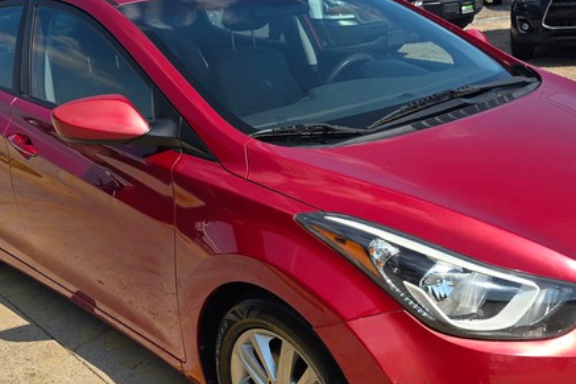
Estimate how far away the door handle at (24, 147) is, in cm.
261.4
